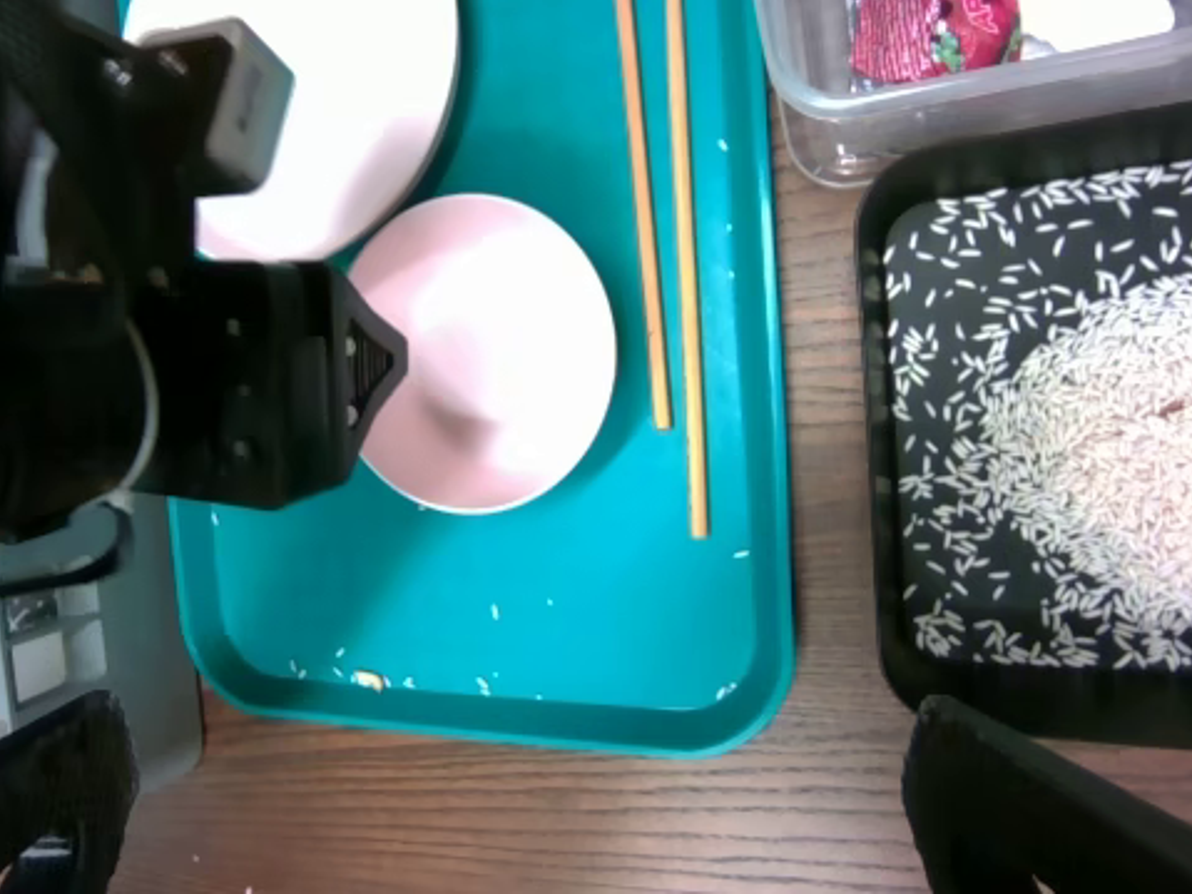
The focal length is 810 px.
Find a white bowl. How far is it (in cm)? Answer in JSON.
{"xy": [476, 275], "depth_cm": 34.0}
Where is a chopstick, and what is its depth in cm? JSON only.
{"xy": [630, 93], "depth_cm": 31.5}
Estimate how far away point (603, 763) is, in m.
0.353
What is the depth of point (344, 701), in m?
0.391
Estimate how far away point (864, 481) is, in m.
0.299
